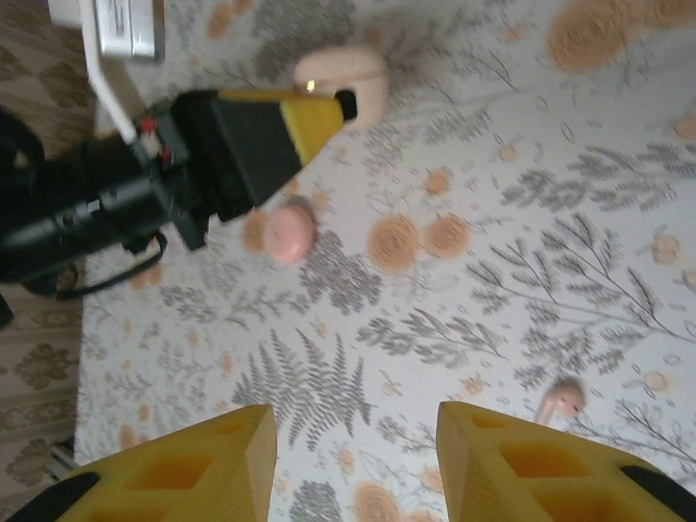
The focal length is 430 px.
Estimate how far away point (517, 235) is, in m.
0.26
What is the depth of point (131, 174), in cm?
20.8
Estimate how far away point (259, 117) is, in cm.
21.0
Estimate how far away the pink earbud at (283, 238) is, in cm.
36.7
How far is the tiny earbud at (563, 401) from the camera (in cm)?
23.5
